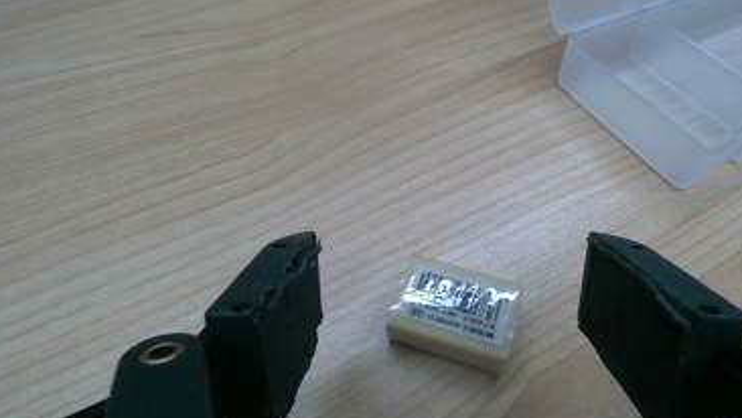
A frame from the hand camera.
Query: Measure the width of the small white eraser from the image. Tell me briefly.
Result: About 1.2 inches, judging by the image.
Query: Depth estimate for the small white eraser, please. Tell me briefly.
Result: Somewhere near 4.5 inches.
